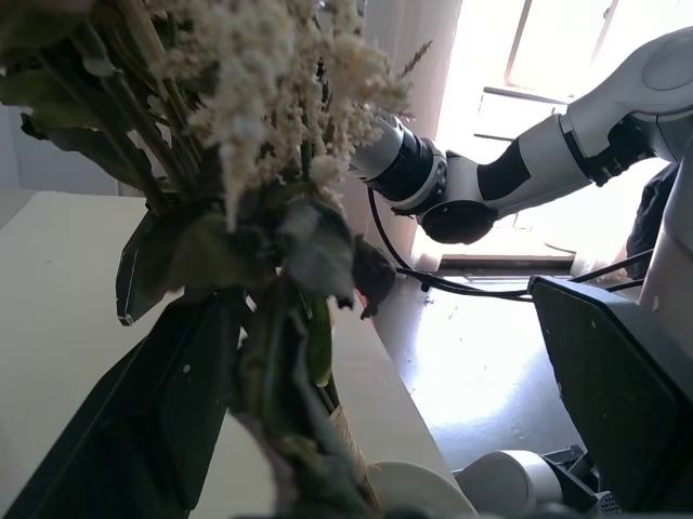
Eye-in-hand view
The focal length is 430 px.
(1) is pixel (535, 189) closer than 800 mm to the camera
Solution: yes
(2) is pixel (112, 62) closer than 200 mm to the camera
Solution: yes
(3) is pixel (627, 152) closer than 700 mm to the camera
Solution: yes
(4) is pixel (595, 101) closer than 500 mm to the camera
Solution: yes
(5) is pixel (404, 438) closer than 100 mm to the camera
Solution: no
